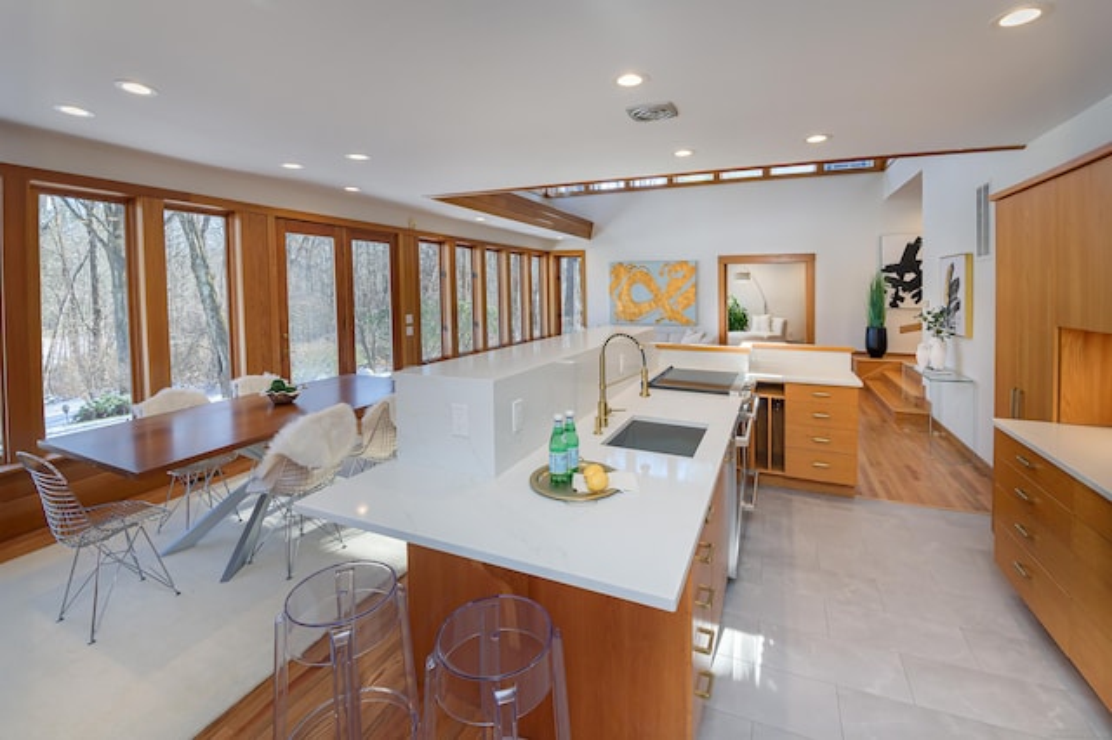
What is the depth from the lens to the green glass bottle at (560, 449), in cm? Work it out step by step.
Edges: (556, 414), (561, 485)
Real span across the line of sight ~ 21.7 cm
Span in the image = sqrt((561 - 556)**2 + (485 - 414)**2) = 71 px
Focal length ~ 540 px
Distance from the camera = focal length * real span / span in the image = 540 * 21.7 / 71 = 165.0 cm
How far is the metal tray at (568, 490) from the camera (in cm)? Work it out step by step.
Edges: (532, 472), (608, 497)
Real span across the line of sight ~ 23.8 cm
Span in the image = sqrt((608 - 532)**2 + (497 - 472)**2) = 80 px
Distance from the camera = focal length * real span / span in the image = 540 * 23.8 / 80 = 160.7 cm
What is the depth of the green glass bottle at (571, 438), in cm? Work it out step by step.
Edges: (570, 410), (574, 473)
Real span across the line of sight ~ 19.4 cm
Span in the image = sqrt((574 - 570)**2 + (473 - 410)**2) = 63 px
Distance from the camera = focal length * real span / span in the image = 540 * 19.4 / 63 = 166.3 cm
